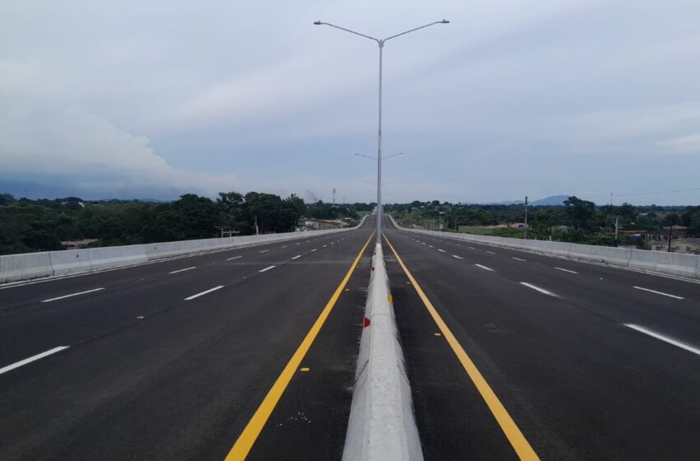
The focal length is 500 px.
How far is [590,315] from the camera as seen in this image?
11008 mm

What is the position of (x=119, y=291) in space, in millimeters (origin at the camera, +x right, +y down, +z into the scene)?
(-6755, 1794, 14602)

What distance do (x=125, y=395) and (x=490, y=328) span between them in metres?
6.41

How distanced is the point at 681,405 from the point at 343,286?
35.3 feet

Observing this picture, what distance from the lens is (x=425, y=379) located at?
6395mm

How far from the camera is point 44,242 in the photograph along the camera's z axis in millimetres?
53562

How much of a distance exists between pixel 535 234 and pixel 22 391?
72.1 meters

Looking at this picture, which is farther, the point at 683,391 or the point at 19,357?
the point at 19,357

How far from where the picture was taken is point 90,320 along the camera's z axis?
10.2 m

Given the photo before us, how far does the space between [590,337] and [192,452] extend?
7260mm

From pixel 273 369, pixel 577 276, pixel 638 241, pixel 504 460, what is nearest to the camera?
pixel 504 460

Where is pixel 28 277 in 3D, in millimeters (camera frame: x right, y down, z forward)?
(-11683, 1690, 18141)

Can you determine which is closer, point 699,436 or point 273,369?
point 699,436

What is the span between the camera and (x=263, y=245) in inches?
1891

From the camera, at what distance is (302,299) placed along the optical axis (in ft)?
43.0

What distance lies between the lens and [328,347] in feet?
26.1

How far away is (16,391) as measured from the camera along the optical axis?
5.93 metres

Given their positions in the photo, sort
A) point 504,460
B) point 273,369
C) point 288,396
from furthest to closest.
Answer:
1. point 273,369
2. point 288,396
3. point 504,460

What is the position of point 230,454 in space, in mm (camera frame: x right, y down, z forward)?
(-1038, 1943, 4324)

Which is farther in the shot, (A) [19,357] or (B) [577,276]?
(B) [577,276]

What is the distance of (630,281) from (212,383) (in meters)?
16.8

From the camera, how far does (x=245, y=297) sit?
13.4m

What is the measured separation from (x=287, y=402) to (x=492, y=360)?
129 inches
